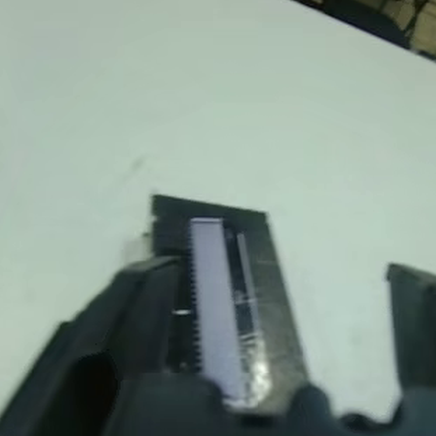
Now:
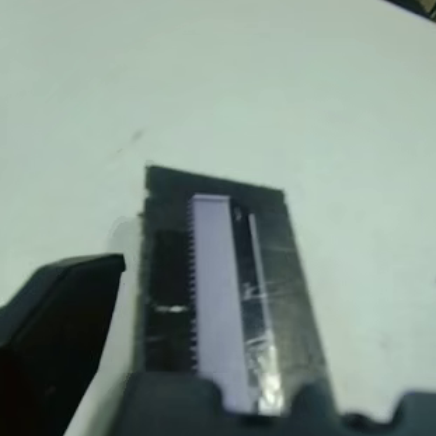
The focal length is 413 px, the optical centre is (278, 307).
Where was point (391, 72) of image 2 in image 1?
[363, 98]
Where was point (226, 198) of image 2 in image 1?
[219, 220]
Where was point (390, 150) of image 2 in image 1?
[361, 171]
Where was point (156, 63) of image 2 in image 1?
[151, 96]
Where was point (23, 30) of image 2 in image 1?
[31, 68]
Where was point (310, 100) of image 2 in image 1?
[289, 126]
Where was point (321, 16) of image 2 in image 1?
[299, 46]
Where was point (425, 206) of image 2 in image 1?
[392, 221]
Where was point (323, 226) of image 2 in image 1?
[302, 240]
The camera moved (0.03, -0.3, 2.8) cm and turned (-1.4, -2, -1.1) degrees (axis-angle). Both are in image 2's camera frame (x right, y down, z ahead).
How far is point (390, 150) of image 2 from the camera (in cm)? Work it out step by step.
In image 1: (361, 171)
Lens distortion: small
Corrected for the turn = (361, 171) rotated by (1.4, 2, 1.1) degrees = (380, 160)
Disparity in x = 380 - 390 = -10 px
Pixels from centre = 380 - 278 = 102 px
Depth = (focal length * move right - pixels from centre * move ahead) / disparity = (413 * 0.03 - 102 * 2.8) / (-10) = (12.39 - 285.6) / (-10) = -273.21 / (-10) = 27.3 cm
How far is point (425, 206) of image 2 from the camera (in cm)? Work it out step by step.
In image 1: (392, 221)
Lens distortion: small
Corrected for the turn = (392, 221) rotated by (1.4, 2, 1.1) degrees = (410, 212)
Disparity in x = 410 - 425 = -15 px
Pixels from centre = 410 - 278 = 132 px
Depth = (focal length * move right - pixels from centre * move ahead) / disparity = (413 * 0.03 - 132 * 2.8) / (-15) = (12.39 - 369.6) / (-15) = -357.21 / (-15) = 23.8 cm
